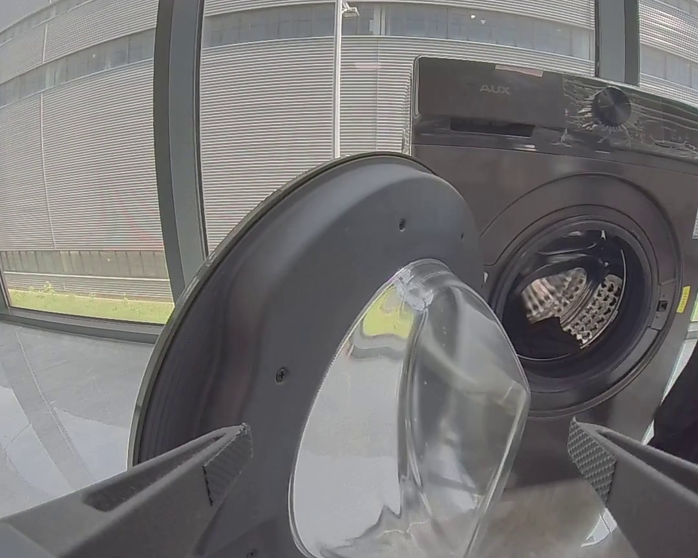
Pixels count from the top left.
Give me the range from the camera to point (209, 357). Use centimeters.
15.1 centimeters
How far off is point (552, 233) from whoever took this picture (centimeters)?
44.0 centimeters
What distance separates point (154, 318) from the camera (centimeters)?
136.0 centimeters
